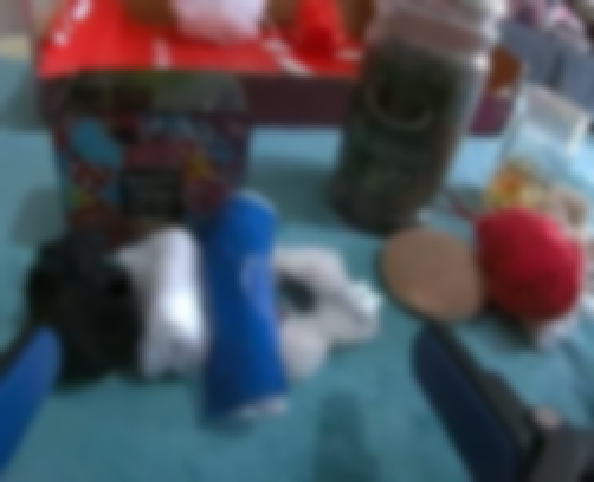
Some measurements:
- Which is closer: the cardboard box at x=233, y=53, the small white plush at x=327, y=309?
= small white plush
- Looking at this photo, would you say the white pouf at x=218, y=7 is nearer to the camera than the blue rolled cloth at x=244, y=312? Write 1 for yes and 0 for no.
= 0
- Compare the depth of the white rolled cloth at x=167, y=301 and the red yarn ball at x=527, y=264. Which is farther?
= red yarn ball
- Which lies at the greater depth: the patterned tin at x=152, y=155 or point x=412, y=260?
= point x=412, y=260
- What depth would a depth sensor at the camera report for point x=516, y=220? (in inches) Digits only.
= 7.0
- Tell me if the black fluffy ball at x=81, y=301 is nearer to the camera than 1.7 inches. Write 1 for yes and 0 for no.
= 0
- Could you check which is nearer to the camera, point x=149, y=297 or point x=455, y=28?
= point x=149, y=297
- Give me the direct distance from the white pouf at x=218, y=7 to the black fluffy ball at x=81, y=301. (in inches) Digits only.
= 13.1
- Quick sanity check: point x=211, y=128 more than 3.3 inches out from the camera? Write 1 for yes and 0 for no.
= 1
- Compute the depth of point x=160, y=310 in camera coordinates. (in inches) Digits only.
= 4.5
